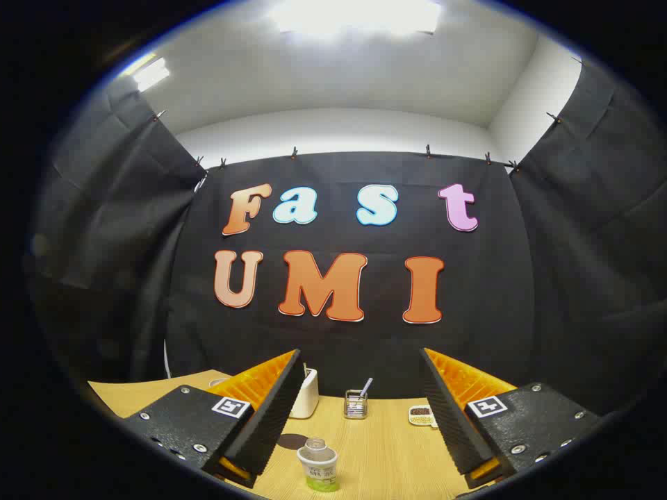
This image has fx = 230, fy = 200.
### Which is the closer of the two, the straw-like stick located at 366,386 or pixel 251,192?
The straw-like stick located at 366,386.

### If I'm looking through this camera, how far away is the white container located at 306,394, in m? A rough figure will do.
0.54 m.

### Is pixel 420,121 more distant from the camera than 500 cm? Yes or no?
No.

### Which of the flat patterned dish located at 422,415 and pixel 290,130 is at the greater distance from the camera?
Pixel 290,130.

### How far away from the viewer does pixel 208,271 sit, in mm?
1133 mm.

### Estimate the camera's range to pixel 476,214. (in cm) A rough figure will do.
92 cm.

